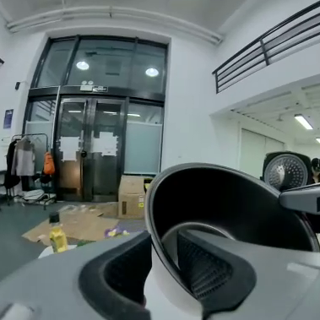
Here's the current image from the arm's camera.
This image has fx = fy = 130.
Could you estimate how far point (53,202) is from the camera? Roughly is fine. roughly 2.3 meters
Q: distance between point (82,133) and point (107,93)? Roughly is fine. roughly 1.1 meters
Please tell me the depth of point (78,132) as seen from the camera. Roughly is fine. roughly 2.6 meters
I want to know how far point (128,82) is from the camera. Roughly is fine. roughly 2.8 meters
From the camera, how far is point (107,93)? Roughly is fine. roughly 2.7 meters
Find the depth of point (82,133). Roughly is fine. roughly 2.6 meters
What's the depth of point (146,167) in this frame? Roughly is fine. roughly 3.1 meters
